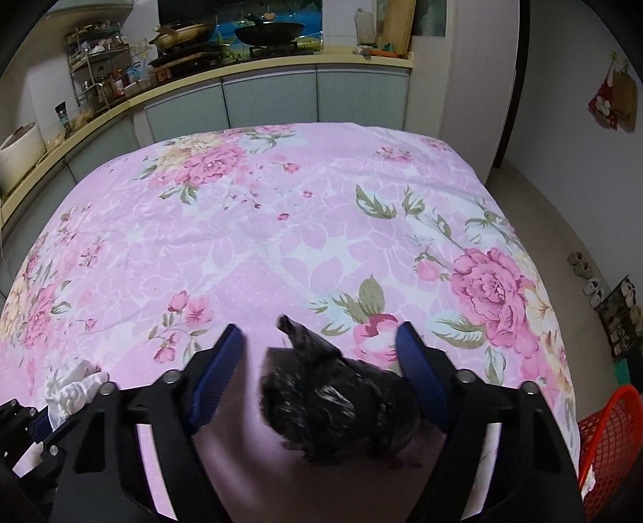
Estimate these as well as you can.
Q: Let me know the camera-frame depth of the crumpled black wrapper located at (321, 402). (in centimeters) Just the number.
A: 6.7
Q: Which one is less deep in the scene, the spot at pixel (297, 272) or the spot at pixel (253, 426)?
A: spot at pixel (253, 426)
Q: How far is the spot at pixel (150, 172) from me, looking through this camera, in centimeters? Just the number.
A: 25.0
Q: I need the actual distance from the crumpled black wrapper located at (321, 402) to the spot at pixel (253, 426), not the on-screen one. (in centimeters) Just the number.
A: 5.4
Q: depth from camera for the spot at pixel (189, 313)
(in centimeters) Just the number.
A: 13.4
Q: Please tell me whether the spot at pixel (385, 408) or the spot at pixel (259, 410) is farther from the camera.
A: spot at pixel (259, 410)
